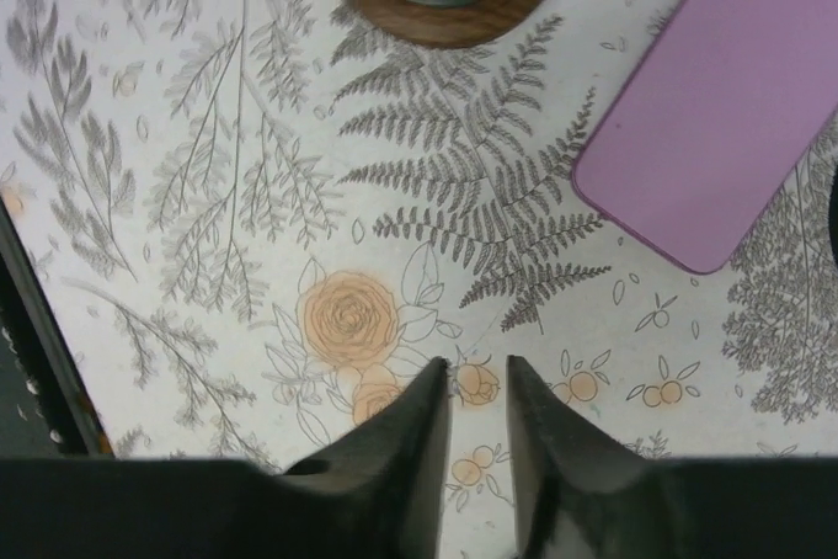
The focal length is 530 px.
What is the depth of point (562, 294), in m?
0.213
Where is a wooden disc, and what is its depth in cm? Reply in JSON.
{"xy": [469, 25], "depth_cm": 19.3}
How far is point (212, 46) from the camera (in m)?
0.197
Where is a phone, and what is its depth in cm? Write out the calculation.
Pixel: (748, 73)
Opposite edges: (660, 36), (809, 144)
Size in the image = √((809 − 660)² + (144 − 36)²) = 184 px
Actual size ≈ 7.2 cm
Depth = focal length × actual size ÷ size in the image = 530 × 7.2 ÷ 184 = 20.7 cm
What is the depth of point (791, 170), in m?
0.205
